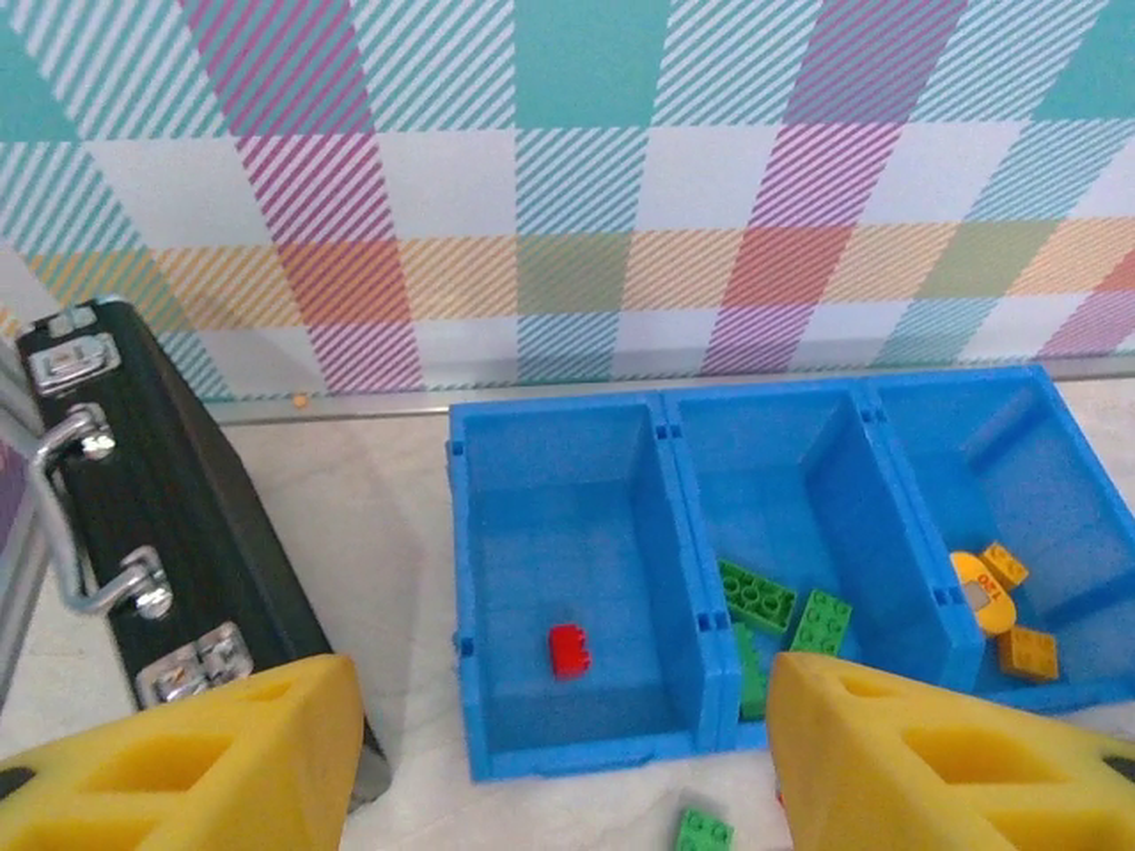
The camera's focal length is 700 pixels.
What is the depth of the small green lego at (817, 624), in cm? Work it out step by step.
Physical span ≈ 3.1 cm
Endpoints: (802, 619), (843, 634)
Apparent span = √((843 − 802)² + (634 − 619)²) = 44 px
Distance = focal length × physical span ÷ apparent span = 700 × 3.1 ÷ 44 = 49.3 cm
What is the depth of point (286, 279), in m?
0.527
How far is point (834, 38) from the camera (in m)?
0.409
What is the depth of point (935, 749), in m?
0.070
